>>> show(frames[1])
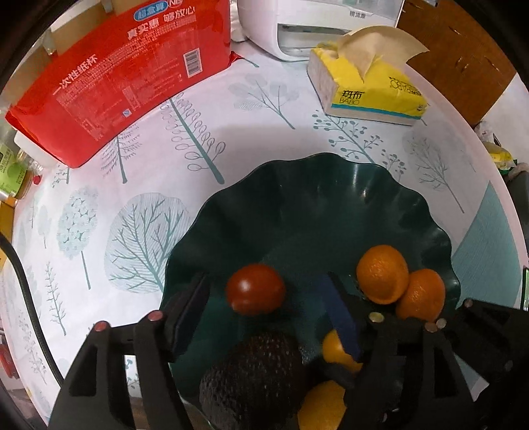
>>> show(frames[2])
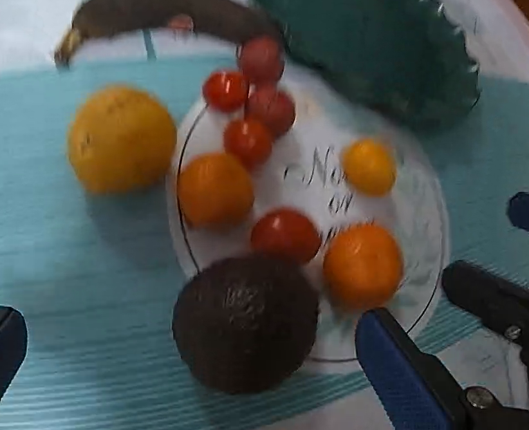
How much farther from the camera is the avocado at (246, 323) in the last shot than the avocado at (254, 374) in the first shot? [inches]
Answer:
2.8
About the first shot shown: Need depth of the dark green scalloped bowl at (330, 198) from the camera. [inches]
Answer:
5.9
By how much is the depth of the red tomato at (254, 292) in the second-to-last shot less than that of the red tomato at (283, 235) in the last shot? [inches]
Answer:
3.4
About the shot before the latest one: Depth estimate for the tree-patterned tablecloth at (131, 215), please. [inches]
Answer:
6.3
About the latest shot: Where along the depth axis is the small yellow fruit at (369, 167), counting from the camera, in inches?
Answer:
9.2
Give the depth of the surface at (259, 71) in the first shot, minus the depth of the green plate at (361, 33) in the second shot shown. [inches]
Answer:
-3.6
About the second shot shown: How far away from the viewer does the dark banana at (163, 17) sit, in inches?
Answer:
9.1
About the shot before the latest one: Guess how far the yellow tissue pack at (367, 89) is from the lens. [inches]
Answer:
6.0
